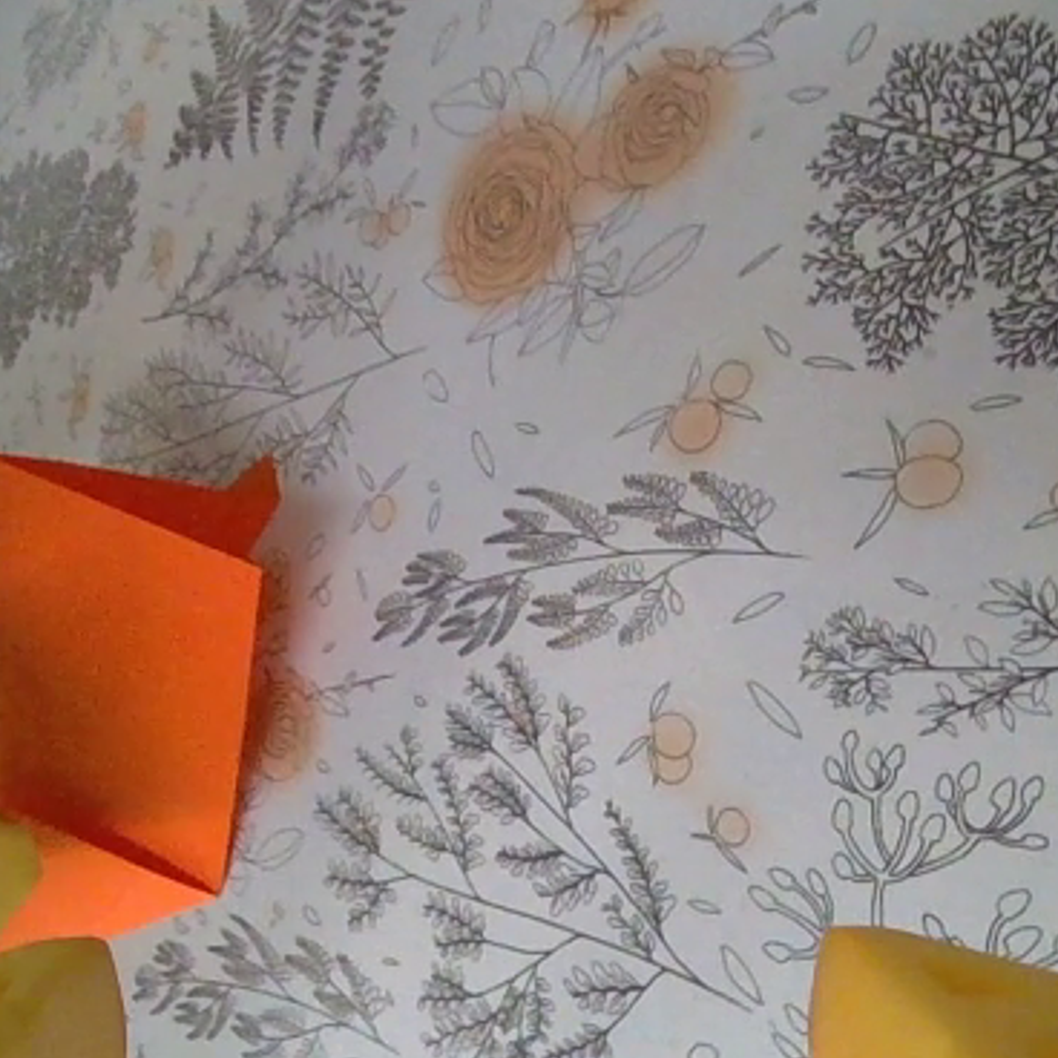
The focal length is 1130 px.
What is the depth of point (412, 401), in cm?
27.7
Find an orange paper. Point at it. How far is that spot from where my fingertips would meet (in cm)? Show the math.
Where the fingertips would meet: pixel (468, 987), depth ≈ 9.3 cm
Orange paper: pixel (122, 582), depth ≈ 28.2 cm
Ahead = object depth − fingertip depth = 28.2 − 9.3 = 18.9 cm
Right of the fingertips ≈ -8.5 cm
Down from the fingertips ≈ -3.0 cm
Total distance = √(ahead² + right² + down²) = √(18.9² + (-8.5)² + (-3.0)²) = 20.9 cm
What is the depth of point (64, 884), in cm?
30.6
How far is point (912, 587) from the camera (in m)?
0.187
